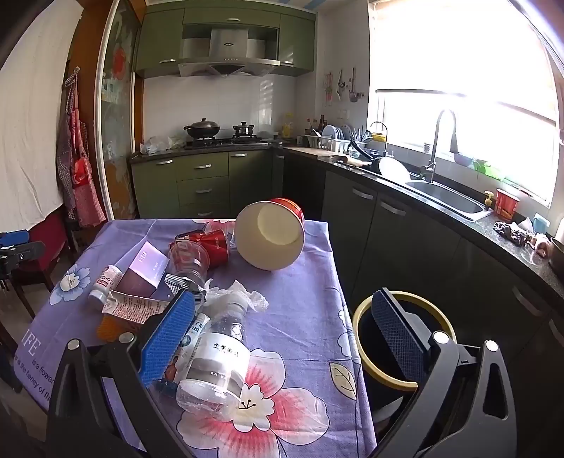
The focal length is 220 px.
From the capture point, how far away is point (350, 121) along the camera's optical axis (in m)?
1.596

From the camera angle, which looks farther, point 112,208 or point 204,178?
point 204,178

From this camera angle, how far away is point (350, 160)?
0.968 m

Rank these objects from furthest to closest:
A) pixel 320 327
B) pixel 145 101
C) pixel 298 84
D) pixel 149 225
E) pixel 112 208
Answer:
pixel 298 84, pixel 145 101, pixel 112 208, pixel 149 225, pixel 320 327

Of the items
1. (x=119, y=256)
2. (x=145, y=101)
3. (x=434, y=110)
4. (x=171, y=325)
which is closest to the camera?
(x=171, y=325)

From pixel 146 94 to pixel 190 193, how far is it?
4.105 ft

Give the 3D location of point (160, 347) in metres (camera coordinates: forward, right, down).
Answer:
(0.068, -0.047, 0.045)

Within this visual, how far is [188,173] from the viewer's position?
5.569ft

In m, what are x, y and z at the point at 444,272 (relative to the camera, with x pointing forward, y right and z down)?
(0.555, 0.538, 0.130)

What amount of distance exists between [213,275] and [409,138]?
147.9 cm

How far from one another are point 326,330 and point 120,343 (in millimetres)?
280

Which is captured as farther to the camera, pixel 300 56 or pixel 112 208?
pixel 300 56

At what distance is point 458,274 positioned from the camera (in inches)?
19.79

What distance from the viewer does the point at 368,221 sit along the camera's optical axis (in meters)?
0.901

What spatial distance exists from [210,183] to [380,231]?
147.4cm

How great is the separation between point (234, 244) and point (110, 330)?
0.324 m

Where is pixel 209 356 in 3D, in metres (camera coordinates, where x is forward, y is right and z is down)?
(0.189, -0.073, 0.127)

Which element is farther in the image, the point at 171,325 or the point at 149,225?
the point at 149,225

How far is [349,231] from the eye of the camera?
1041 millimetres

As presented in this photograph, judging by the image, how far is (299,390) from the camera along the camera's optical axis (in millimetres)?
207

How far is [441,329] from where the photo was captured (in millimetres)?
330

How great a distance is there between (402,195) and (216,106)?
2053 millimetres

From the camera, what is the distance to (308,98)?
195.3 centimetres
